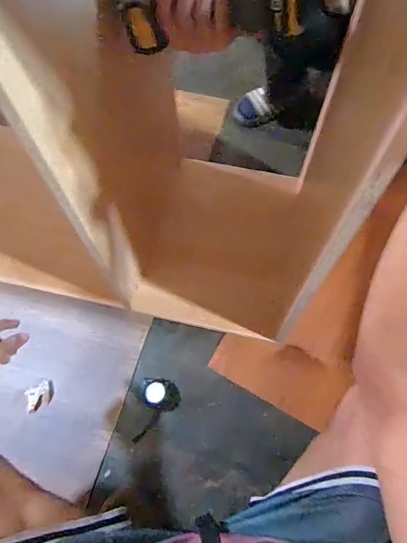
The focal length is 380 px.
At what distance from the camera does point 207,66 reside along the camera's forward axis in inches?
53.26

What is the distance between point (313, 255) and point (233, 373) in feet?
1.051

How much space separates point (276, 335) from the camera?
0.855 m

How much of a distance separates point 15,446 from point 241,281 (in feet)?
1.970

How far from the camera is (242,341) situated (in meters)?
0.867

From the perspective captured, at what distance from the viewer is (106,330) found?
2.826ft

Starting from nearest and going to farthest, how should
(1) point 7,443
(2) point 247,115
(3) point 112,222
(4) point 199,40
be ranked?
(4) point 199,40, (3) point 112,222, (1) point 7,443, (2) point 247,115

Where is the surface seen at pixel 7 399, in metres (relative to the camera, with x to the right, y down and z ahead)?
(-0.417, 0.272, 0.806)

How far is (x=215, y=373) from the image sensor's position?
2.799 ft

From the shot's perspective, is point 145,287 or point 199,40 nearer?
point 199,40

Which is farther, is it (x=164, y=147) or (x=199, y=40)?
(x=164, y=147)

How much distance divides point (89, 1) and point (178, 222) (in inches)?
20.08

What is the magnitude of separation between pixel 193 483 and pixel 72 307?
1.484 feet

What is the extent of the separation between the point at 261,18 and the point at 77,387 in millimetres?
765

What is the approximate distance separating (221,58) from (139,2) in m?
0.968

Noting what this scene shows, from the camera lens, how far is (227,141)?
46.76 inches

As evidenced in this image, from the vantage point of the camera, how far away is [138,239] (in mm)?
904

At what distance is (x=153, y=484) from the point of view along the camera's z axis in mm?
764

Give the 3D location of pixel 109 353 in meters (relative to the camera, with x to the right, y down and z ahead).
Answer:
(-0.212, 0.186, 0.857)

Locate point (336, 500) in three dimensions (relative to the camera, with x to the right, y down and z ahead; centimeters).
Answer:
(17.6, 30.3, 50.1)

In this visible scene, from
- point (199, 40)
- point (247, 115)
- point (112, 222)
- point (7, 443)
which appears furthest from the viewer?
point (247, 115)

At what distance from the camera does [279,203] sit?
3.007 feet
